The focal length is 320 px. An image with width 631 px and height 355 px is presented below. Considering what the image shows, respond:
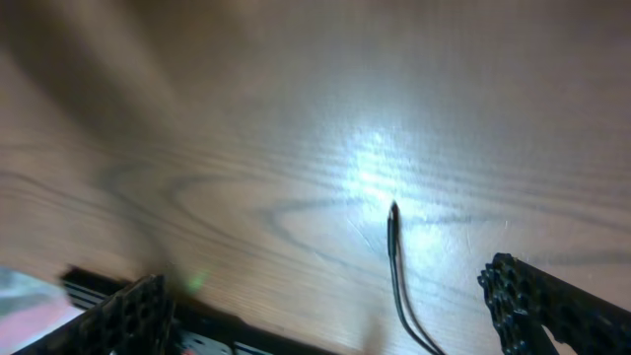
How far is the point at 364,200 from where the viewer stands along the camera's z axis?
0.246 m

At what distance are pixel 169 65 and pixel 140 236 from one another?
0.217 m

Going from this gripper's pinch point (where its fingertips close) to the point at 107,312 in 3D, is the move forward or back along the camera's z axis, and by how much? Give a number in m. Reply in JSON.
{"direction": "back", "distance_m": 0.021}

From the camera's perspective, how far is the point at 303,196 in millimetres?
266

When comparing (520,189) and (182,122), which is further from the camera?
(182,122)

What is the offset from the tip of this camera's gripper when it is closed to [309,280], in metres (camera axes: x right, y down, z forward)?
(-0.003, 0.066, 0.212)

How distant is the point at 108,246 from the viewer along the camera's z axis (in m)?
0.409

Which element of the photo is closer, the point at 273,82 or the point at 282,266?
the point at 273,82

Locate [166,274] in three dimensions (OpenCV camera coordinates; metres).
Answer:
(-0.180, 0.121, 0.392)

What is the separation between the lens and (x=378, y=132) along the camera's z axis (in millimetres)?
218

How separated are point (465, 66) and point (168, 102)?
22.9 centimetres

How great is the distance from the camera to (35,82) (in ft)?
1.050

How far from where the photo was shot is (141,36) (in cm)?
25.2

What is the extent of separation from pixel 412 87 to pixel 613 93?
10.1 centimetres

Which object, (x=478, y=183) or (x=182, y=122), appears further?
(x=182, y=122)

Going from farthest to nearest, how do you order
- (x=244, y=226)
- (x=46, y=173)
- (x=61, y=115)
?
1. (x=46, y=173)
2. (x=61, y=115)
3. (x=244, y=226)

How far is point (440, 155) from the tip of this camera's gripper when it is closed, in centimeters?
15.0

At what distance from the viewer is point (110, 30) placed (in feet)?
0.851

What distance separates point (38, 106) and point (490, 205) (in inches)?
17.19

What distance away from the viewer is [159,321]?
0.309 ft

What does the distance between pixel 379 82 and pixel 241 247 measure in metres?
0.209

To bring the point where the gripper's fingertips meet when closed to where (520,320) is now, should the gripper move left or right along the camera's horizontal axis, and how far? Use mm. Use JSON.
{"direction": "right", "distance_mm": 45}

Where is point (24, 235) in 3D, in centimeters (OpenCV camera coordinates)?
(-43.9, 9.0, 48.2)

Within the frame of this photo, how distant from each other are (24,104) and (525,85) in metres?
0.460

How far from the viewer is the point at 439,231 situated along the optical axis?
9.24 inches

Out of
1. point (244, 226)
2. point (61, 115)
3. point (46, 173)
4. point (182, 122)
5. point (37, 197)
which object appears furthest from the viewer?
point (37, 197)

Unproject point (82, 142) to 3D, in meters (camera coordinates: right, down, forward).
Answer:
(-0.244, -0.035, 0.336)
